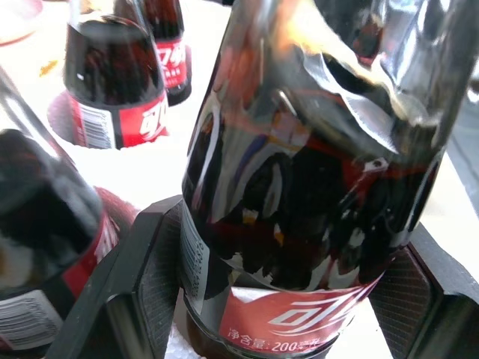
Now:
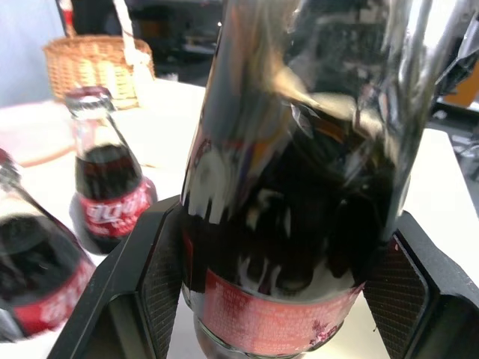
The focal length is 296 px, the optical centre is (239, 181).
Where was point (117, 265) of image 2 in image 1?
on the gripper
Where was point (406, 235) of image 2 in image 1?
on the gripper
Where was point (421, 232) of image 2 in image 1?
on the gripper
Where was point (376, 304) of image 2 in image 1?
on the gripper
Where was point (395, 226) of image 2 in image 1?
on the gripper
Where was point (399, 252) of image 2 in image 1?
on the gripper
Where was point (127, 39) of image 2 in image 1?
out of view
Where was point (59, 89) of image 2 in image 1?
out of view
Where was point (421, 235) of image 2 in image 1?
on the gripper
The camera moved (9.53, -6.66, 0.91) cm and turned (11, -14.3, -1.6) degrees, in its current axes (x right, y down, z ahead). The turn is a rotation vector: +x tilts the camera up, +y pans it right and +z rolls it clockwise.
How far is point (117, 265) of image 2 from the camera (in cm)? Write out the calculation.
Match in image 1: it moves with the camera, so can't triangulate
Depth by eye ≈ 6.3 cm
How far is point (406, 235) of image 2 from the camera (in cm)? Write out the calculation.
Match in image 1: it moves with the camera, so can't triangulate
Depth by eye ≈ 7.0 cm
